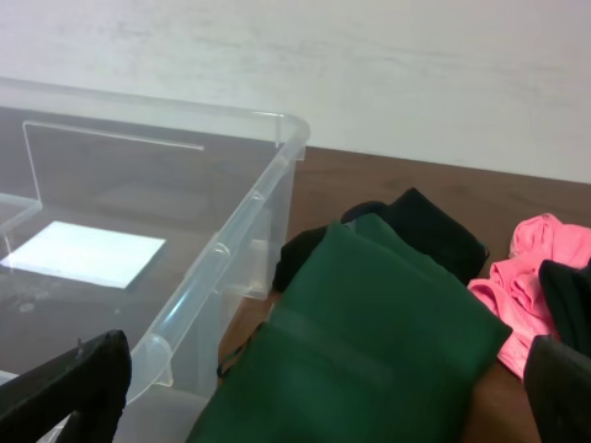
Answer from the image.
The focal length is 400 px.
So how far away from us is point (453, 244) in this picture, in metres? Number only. 0.348
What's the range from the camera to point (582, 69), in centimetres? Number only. 47.8
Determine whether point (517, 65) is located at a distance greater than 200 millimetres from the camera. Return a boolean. true
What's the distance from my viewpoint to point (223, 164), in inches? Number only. 14.3
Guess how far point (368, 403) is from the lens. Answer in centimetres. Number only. 21.8
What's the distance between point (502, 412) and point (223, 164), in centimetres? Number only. 29.0
